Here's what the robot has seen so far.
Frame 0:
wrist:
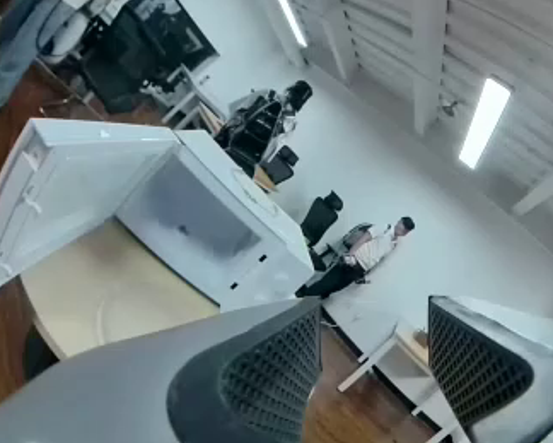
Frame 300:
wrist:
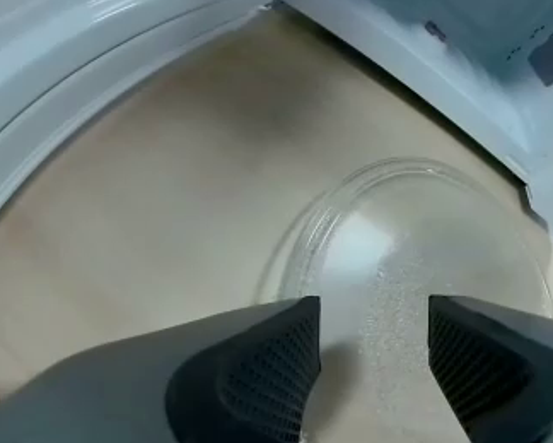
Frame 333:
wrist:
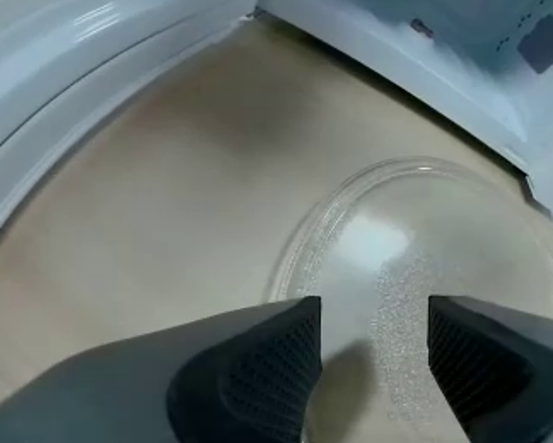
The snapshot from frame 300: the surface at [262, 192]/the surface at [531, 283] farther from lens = surface at [531, 283]
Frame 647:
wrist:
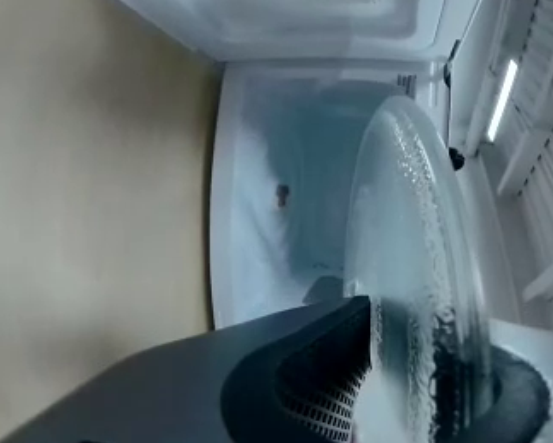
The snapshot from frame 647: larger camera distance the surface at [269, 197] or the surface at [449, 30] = surface at [269, 197]
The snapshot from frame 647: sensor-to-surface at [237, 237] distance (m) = 0.3
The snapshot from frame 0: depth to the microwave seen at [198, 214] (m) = 0.9
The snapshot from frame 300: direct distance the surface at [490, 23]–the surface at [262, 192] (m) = 0.4
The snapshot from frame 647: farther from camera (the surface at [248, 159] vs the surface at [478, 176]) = surface at [478, 176]
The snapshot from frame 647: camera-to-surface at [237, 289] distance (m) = 0.3
